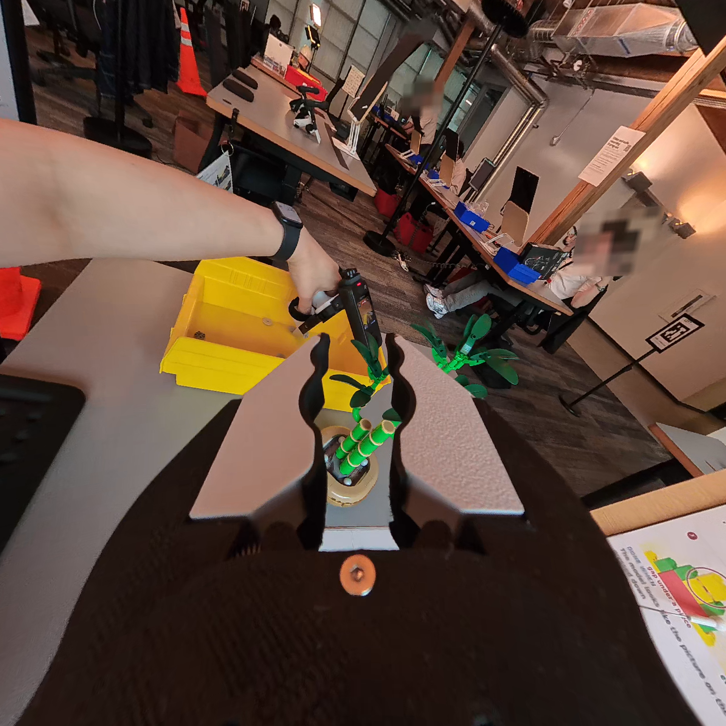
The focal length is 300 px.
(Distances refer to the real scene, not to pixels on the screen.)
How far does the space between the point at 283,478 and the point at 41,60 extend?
424.3cm

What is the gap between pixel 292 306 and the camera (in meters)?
0.507

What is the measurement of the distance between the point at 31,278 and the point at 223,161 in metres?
0.824

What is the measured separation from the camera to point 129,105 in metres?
2.568

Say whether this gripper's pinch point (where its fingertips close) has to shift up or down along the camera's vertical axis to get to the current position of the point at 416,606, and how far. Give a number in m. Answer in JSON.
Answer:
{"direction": "down", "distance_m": 0.050}

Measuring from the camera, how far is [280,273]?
52.0 centimetres

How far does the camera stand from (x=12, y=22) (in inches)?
15.80

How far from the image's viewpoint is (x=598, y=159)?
2750 mm

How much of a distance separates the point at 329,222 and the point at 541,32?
14.029ft

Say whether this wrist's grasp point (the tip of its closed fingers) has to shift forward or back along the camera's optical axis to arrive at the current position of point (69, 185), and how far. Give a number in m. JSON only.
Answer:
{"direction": "forward", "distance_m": 0.083}

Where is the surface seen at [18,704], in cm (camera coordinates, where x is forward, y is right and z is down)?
(19.9, -22.5, 22.3)

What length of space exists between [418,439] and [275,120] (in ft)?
5.982

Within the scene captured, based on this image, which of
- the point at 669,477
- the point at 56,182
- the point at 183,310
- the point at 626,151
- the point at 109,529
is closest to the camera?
the point at 56,182

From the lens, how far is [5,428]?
10.72 inches

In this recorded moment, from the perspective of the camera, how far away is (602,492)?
5.222 ft

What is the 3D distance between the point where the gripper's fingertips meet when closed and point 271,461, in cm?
8.9

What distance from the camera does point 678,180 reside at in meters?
4.936

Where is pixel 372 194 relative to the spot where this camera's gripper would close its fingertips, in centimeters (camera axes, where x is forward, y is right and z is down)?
(132.2, 4.6, -80.4)

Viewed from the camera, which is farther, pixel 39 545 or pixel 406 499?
pixel 39 545

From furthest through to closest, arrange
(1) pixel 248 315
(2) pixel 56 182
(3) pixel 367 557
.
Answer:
1. (1) pixel 248 315
2. (2) pixel 56 182
3. (3) pixel 367 557

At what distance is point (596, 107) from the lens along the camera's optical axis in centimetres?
485.7

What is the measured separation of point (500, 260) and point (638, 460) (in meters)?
2.454

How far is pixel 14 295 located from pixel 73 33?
2.361 m

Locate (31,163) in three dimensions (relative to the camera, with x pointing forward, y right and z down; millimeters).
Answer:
(220, -239, -144)

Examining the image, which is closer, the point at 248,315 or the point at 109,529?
the point at 109,529

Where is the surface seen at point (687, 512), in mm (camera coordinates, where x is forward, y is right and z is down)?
(304, 324, 150)

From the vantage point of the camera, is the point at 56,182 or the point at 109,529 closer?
the point at 56,182
